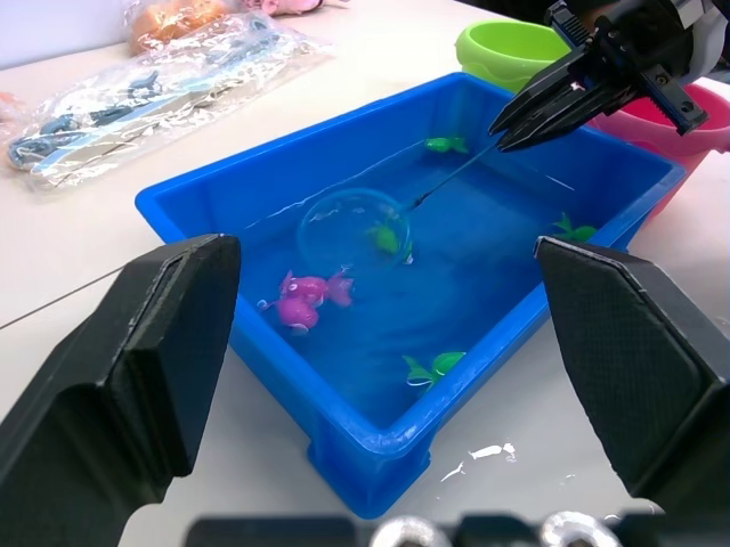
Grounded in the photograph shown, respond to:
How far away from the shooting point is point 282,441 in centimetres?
21.8

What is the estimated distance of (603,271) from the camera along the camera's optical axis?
7.4 centimetres

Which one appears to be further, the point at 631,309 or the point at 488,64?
the point at 488,64

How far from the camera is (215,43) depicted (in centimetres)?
53.9

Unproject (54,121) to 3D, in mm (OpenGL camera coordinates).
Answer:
(-270, 127, -393)

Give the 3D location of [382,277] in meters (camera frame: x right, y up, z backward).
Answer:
(0.014, -0.007, -0.278)

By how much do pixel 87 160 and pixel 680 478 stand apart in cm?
44.6

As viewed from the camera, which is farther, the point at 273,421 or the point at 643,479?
the point at 273,421

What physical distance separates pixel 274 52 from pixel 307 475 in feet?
1.52

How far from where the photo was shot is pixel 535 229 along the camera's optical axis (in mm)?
323

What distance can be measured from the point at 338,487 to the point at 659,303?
17.3cm

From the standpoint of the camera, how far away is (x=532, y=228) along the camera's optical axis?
1.062 feet

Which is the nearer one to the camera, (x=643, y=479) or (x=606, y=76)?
(x=643, y=479)

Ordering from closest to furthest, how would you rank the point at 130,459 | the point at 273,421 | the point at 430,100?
the point at 130,459
the point at 273,421
the point at 430,100

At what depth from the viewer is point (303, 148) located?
28.2 cm

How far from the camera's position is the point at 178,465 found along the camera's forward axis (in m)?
0.07

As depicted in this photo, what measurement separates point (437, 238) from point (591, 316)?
0.23 metres

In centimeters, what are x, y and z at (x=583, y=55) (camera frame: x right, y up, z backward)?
(12.8, 12.0, -25.3)

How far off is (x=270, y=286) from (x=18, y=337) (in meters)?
0.15

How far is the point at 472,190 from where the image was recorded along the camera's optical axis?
13.94 inches

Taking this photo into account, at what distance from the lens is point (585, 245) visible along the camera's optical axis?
8.6 cm

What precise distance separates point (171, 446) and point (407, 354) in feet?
0.61

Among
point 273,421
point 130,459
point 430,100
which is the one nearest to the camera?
point 130,459
